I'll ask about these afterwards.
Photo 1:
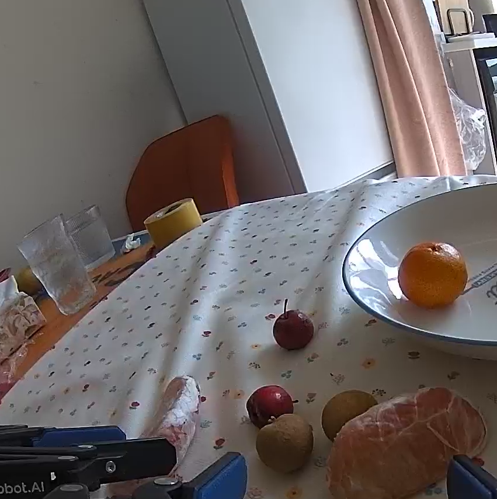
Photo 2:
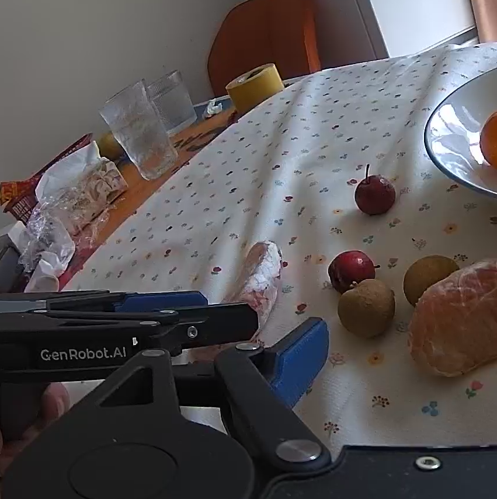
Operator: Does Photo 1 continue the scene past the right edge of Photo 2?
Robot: yes
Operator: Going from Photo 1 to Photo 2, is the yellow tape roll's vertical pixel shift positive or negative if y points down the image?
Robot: negative
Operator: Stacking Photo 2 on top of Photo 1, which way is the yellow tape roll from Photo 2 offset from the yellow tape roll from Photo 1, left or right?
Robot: right
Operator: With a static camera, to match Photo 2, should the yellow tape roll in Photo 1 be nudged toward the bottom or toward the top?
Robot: toward the top
